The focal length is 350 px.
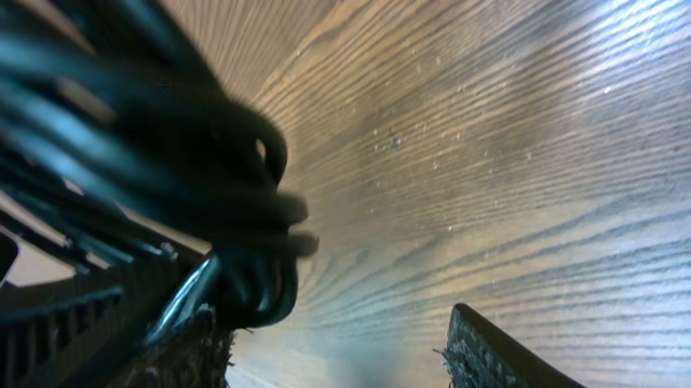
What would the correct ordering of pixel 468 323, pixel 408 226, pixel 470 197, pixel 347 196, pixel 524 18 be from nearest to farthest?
pixel 468 323
pixel 524 18
pixel 470 197
pixel 408 226
pixel 347 196

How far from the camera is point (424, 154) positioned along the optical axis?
0.717 feet

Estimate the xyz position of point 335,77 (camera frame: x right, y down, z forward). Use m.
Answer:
(-0.005, -0.081, 0.247)

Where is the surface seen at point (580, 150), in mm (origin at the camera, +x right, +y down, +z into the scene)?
(109, -19, 160)

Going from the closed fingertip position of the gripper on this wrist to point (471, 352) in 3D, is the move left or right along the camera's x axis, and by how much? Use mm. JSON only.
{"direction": "right", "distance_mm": 29}

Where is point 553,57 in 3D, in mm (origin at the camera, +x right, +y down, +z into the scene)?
(94, -60, 155)

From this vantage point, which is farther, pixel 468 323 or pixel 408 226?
pixel 408 226

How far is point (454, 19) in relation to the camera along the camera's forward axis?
178 millimetres

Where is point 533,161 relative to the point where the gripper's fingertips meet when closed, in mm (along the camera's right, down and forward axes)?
(96, -51, 81)

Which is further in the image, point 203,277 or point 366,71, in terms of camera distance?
point 366,71

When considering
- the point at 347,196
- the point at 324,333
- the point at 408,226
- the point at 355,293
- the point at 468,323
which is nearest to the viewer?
the point at 468,323

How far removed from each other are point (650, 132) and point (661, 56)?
0.094ft

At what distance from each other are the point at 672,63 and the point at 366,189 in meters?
0.18

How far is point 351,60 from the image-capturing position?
0.23 m

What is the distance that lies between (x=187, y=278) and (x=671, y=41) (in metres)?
0.19

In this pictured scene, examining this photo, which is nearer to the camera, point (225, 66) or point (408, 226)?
point (408, 226)

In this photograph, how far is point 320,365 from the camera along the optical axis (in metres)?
0.43

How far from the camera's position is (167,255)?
10.8cm

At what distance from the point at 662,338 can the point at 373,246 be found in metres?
0.17

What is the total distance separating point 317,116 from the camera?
0.27m

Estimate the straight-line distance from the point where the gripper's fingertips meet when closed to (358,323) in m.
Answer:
0.26

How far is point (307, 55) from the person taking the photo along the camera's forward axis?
0.26m

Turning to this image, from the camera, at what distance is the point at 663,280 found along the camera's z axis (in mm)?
155

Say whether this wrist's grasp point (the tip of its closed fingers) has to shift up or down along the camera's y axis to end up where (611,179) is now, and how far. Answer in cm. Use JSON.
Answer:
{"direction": "up", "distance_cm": 4.1}

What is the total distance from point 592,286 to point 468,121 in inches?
4.15

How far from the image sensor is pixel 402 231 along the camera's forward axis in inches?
10.01

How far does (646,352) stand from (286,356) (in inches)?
16.58
